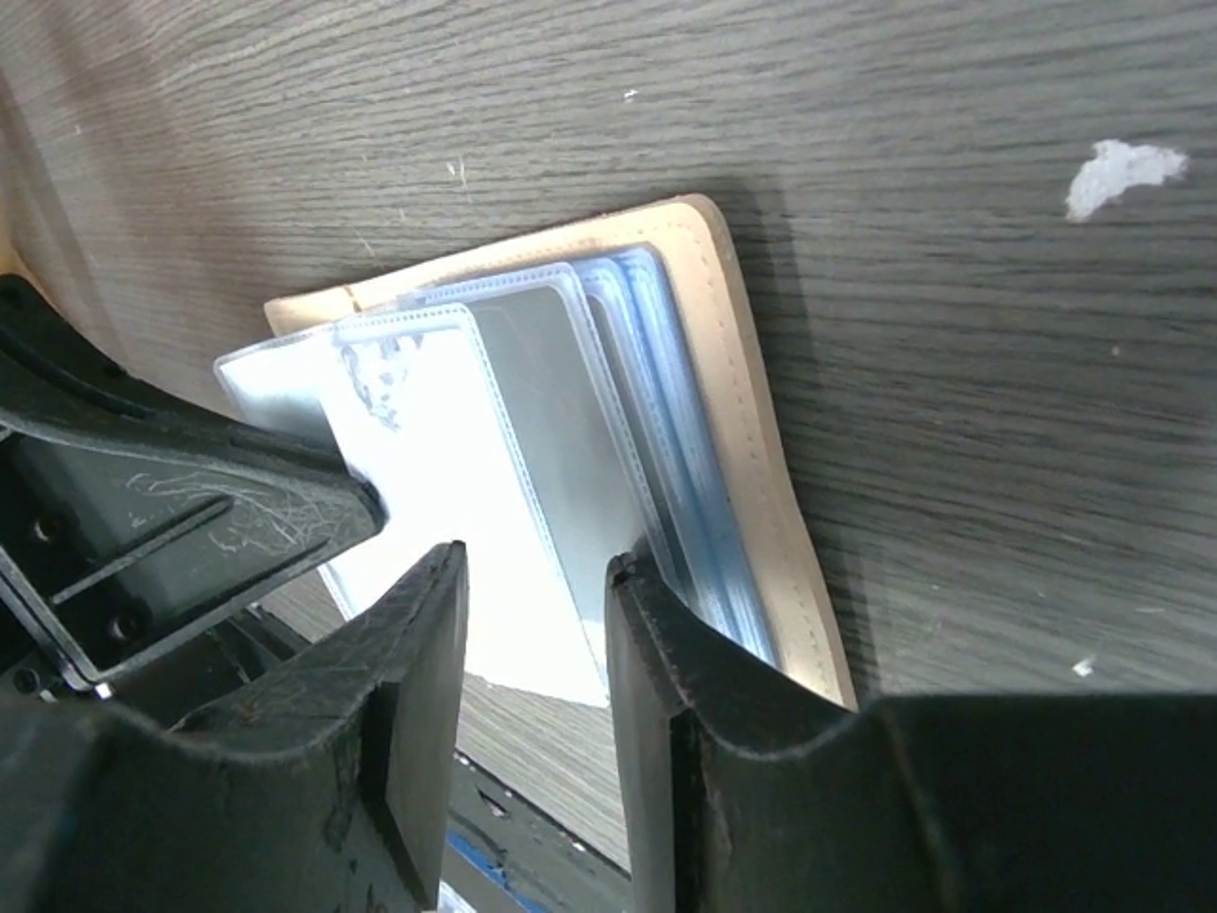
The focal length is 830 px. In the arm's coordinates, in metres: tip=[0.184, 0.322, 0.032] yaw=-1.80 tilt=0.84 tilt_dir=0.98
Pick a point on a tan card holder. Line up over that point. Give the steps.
Tan card holder: at (681, 227)
Spot straight below the gripper: (575, 540)
Offset right in the picture: about 0.014 m
Offset up in the picture: about 0.062 m
Picture right, in the arm's axes = (cos(yaw), sin(yaw)) = (cos(-1.80), sin(-1.80)) = (-0.227, -0.974)
Picture up, in the arm's axes = (-sin(yaw), cos(yaw)) = (0.974, -0.227)
Move = offset right * picture right + offset up * picture up = 0.014 * (-0.227, -0.974) + 0.062 * (0.974, -0.227) = (0.057, -0.028) m
Target = tip + move = (0.184, 0.322) + (0.057, -0.028) = (0.241, 0.294) m
Distance to move = sqrt(0.057^2 + (-0.028)^2) = 0.064 m
Lined up before moving (within 0.02 m)? 0.064 >= 0.02, so no
